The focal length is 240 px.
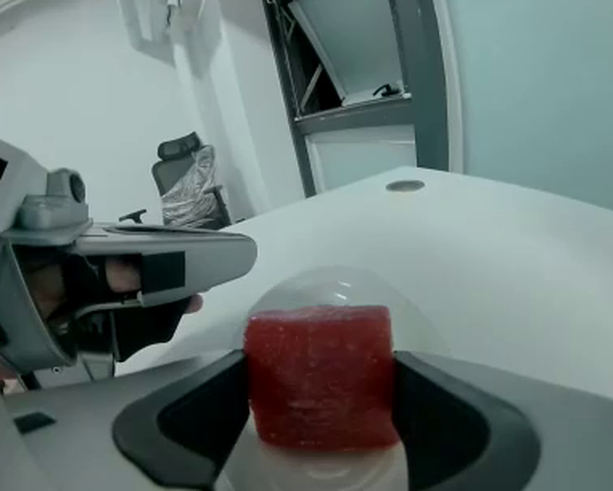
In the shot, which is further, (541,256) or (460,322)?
(541,256)

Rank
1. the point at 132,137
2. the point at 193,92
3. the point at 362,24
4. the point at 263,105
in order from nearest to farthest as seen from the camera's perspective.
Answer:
1. the point at 362,24
2. the point at 263,105
3. the point at 193,92
4. the point at 132,137

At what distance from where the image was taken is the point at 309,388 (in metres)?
0.09

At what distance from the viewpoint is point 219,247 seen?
0.443 feet

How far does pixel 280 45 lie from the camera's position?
113.4cm

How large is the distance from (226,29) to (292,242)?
140.5cm

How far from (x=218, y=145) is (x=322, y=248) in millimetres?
1929

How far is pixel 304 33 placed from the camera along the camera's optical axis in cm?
112.7

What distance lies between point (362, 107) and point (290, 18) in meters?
0.84

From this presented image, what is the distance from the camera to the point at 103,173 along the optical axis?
5.766 feet

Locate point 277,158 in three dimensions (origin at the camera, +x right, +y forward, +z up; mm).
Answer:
(-181, 1437, 534)

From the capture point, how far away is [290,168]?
150.3 cm

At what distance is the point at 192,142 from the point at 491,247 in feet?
6.52

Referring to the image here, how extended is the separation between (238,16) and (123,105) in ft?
4.54

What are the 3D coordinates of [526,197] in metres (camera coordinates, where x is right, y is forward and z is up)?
(0.302, 0.259, 0.064)

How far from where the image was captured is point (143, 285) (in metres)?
0.10

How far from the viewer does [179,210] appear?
1.62 m

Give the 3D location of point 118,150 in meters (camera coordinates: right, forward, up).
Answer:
(-1.665, 1.759, 0.815)

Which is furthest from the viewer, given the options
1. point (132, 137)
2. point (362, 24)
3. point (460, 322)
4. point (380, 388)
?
point (132, 137)

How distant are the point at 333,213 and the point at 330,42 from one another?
133.1cm

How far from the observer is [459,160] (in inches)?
26.42

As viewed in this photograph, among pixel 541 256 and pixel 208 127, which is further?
pixel 208 127

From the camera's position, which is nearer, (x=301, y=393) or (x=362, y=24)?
(x=301, y=393)
